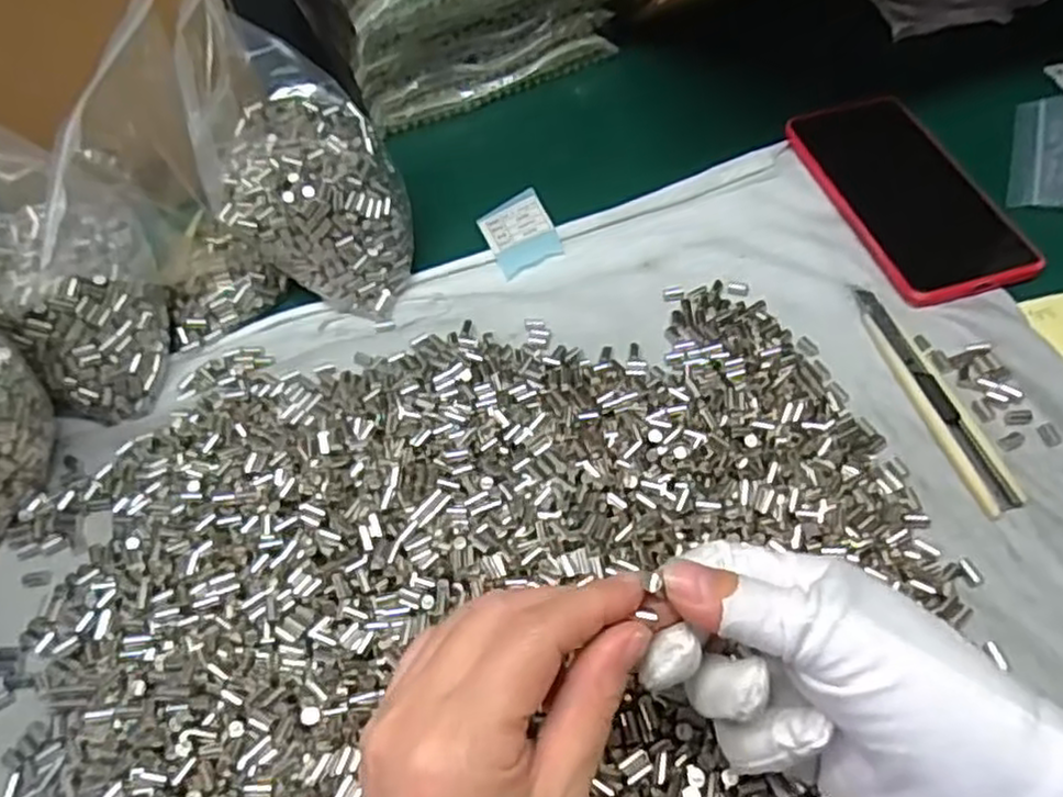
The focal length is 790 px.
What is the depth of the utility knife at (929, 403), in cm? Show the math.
Opposite edges: (860, 287), (1009, 510)
True size across the view ≈ 13.2 cm
Apparent size = √((1009 - 860)² + (510 - 287)²) = 268 px
Distance = focal length · true size / apparent size = 790 · 13.2 / 268 = 38.9 cm
